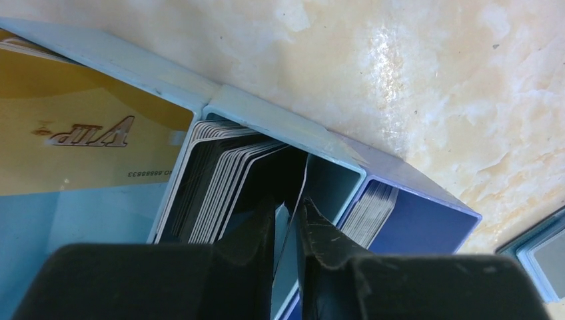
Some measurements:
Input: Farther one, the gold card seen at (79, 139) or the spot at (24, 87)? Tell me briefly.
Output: That's the gold card seen at (79, 139).
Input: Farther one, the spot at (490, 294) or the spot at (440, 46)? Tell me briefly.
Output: That's the spot at (440, 46).
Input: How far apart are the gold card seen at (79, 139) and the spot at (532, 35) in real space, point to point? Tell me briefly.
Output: Just about 10.4 inches.
